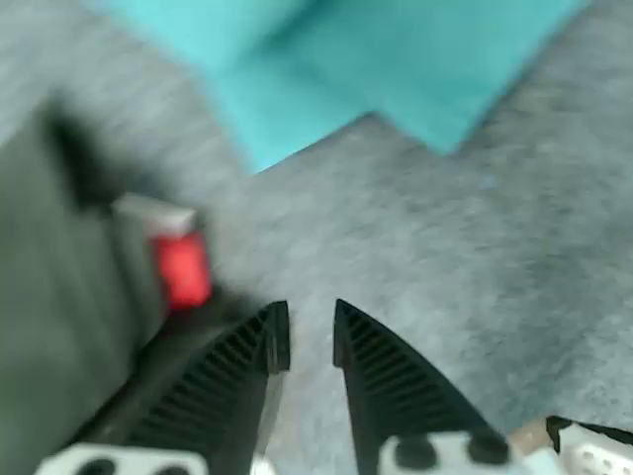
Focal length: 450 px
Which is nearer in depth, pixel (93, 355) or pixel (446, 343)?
Pixel (93, 355)
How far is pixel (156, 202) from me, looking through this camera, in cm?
23.1 cm
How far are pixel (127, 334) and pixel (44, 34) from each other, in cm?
15.3 cm
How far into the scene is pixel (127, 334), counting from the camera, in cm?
18.6 cm
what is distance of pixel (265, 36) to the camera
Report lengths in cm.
20.4 cm
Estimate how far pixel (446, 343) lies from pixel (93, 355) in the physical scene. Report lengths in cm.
16.7 cm
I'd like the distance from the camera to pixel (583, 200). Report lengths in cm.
21.0 cm
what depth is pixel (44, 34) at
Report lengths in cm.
21.8 cm
